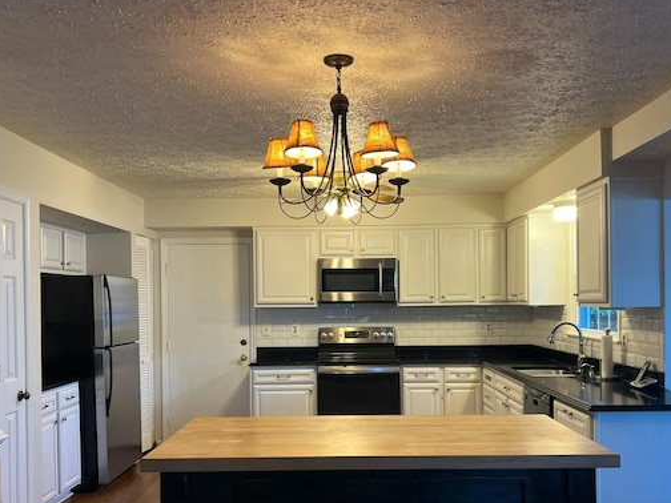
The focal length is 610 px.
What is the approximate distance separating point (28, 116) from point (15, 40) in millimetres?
983

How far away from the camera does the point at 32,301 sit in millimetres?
3504

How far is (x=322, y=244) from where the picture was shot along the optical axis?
5.69 meters

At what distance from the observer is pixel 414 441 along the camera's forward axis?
2.28 metres

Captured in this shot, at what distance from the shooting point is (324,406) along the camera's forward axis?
5.37 metres

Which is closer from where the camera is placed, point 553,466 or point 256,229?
point 553,466

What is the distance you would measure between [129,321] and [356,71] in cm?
324

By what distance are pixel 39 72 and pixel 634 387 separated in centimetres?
347

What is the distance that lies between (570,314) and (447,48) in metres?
3.36

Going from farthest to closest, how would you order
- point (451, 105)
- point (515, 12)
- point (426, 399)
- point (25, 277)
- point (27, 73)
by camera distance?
point (426, 399) > point (25, 277) > point (451, 105) > point (27, 73) > point (515, 12)

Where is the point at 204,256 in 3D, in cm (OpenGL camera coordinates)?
(-129, -5, -603)

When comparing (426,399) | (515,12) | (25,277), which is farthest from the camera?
(426,399)

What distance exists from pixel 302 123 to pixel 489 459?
1.37 m

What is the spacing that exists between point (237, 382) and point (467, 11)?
4.72 meters

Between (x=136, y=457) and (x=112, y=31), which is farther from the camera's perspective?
(x=136, y=457)

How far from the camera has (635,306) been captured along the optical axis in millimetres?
3490

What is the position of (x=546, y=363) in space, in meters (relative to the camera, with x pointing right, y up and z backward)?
(1.77, -0.94, -5.15)

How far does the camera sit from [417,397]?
5.44 metres

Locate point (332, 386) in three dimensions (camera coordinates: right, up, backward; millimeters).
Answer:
(-29, -1177, -5344)

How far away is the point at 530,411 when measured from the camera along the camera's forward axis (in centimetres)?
417

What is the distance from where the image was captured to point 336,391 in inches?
210

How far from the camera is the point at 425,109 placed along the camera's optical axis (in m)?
3.01

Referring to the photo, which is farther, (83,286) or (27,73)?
(83,286)
